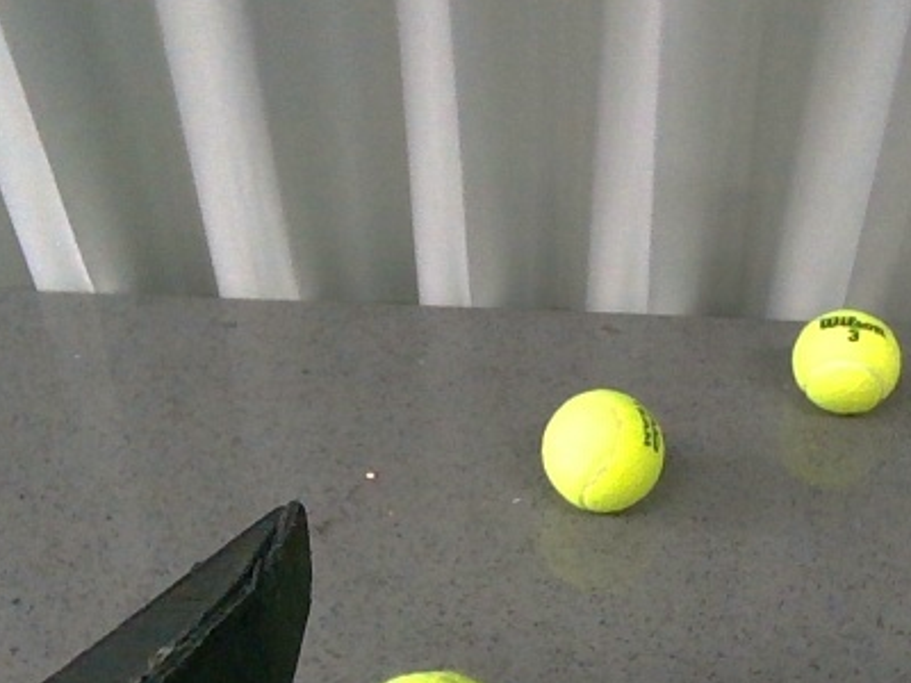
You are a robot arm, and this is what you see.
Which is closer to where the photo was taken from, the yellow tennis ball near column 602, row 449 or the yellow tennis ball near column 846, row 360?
The yellow tennis ball near column 602, row 449
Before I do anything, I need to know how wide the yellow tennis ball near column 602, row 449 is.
~0.064 m
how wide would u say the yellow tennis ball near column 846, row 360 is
~0.067 m
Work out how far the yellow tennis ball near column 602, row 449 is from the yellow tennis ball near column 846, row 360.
~0.186 m
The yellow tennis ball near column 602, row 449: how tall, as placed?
~0.062 m
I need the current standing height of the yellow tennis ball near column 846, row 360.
~0.064 m
